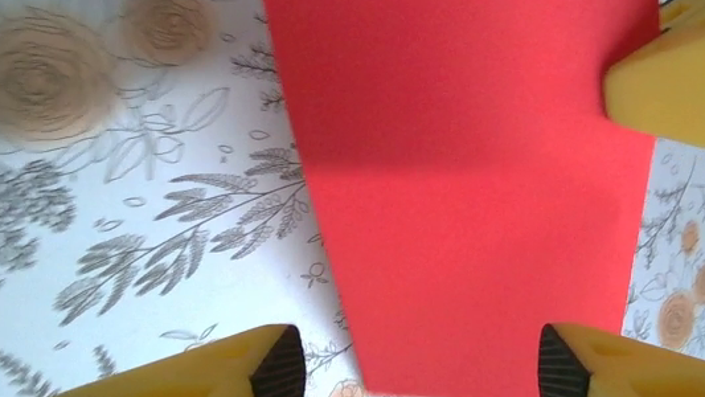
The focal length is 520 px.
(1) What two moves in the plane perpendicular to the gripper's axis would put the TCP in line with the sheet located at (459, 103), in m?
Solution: 0.011 metres right / 0.025 metres up
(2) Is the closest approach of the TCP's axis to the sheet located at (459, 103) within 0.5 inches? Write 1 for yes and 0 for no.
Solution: 0
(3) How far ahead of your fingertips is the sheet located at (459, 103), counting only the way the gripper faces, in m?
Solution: 0.061 metres
